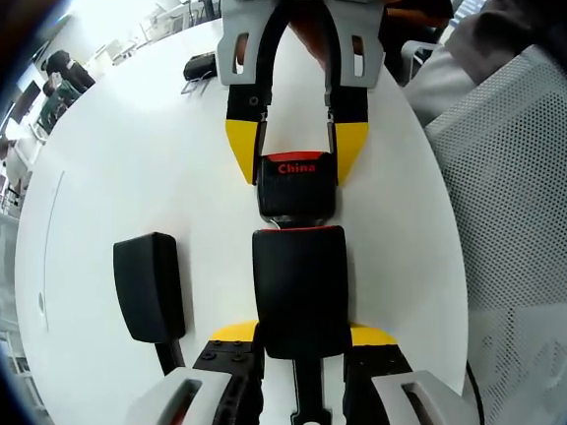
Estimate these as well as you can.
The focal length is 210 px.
How far off is pixel (274, 266) from whoever took this picture?
A: 6.0 centimeters
B: 10.4 centimeters

B: 10.4 centimeters

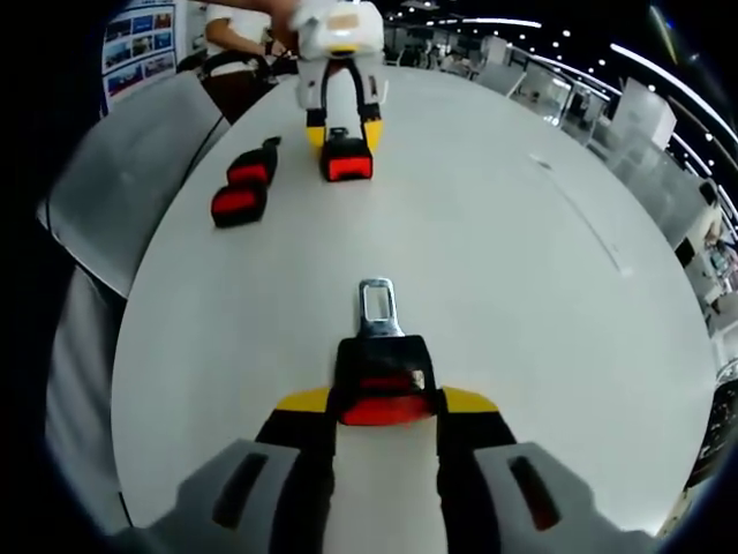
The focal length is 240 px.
How far off is pixel (266, 279) from whoever took this picture?
A: 9.5 centimeters
B: 30.2 centimeters
C: 5.4 centimeters
D: 17.0 centimeters

D: 17.0 centimeters

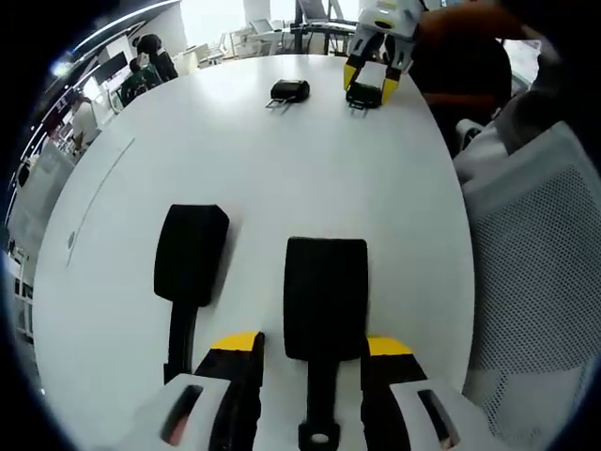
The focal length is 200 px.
How far off is pixel (272, 189) from whoever took this picture?
A: 17.1 centimeters
B: 29.6 centimeters

A: 17.1 centimeters

